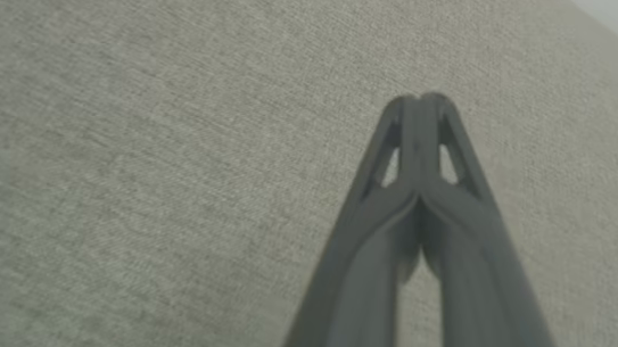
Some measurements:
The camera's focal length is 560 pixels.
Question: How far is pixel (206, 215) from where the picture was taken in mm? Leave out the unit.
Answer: 191

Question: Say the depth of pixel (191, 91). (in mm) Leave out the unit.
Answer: 209

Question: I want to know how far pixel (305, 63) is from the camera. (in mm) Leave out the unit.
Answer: 238

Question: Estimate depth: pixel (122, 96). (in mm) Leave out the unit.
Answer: 197

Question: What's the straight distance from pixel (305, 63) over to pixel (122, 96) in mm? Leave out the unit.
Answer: 73

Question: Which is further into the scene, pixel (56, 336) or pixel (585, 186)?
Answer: pixel (585, 186)

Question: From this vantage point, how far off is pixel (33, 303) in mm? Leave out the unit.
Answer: 164

